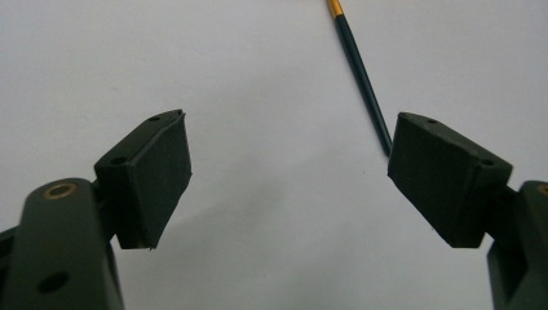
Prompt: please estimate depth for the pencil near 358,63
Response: 0.183 m

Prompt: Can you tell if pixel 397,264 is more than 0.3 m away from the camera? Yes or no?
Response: No

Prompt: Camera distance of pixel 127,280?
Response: 0.123 m

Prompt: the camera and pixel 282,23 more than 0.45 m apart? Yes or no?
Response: No

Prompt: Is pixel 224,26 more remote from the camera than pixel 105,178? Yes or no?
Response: Yes

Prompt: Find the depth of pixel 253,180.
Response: 0.146 m

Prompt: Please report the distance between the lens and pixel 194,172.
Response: 0.146 m

